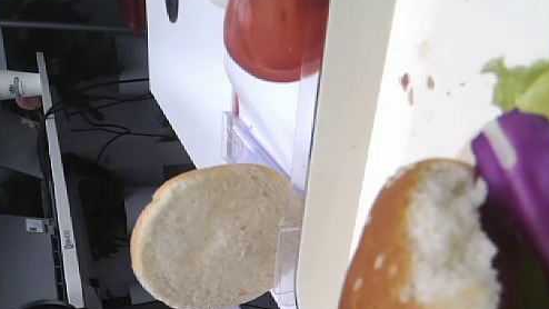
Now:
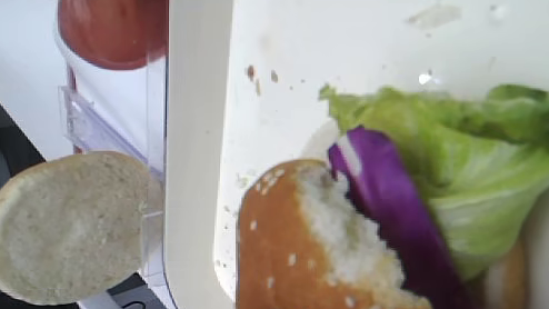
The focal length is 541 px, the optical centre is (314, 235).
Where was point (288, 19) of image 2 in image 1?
[452, 18]
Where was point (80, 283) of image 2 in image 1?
[216, 294]
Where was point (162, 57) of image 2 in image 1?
[316, 71]
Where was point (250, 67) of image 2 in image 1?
[405, 75]
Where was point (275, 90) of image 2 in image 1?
[429, 98]
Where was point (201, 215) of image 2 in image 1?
[338, 234]
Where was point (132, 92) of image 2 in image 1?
[287, 113]
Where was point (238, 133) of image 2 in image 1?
[384, 148]
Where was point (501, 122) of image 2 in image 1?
out of view
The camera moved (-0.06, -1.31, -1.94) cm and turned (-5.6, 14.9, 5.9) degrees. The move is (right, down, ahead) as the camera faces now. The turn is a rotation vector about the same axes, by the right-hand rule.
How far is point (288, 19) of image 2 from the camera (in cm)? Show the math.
In image 1: (452, 18)
Lens distortion: small
With the camera's turn undone = (452, 18) rotated by (5.6, -14.9, -5.9) degrees = (285, -46)
Shift in y = -46 - 19 = -65 px
Pixels from centre = -46 - 235 = -281 px
Depth = (focal length * move down - pixels from centre * move ahead) / shift = (541 * (-1.31) - (-281) * (-1.94)) / (-65) = (-708.71 - 545.14) / (-65) = -1253.85 / (-65) = 19.3 cm
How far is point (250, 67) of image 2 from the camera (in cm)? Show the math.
In image 1: (405, 75)
Lens distortion: small
With the camera's turn undone = (405, 75) rotated by (5.6, -14.9, -5.9) degrees = (244, 15)
Shift in y = 15 - 67 = -52 px
Pixels from centre = 15 - 235 = -220 px
Depth = (focal length * move down - pixels from centre * move ahead) / shift = (541 * (-1.31) - (-220) * (-1.94)) / (-52) = (-708.71 - 426.8) / (-52) = -1135.51 / (-52) = 21.8 cm
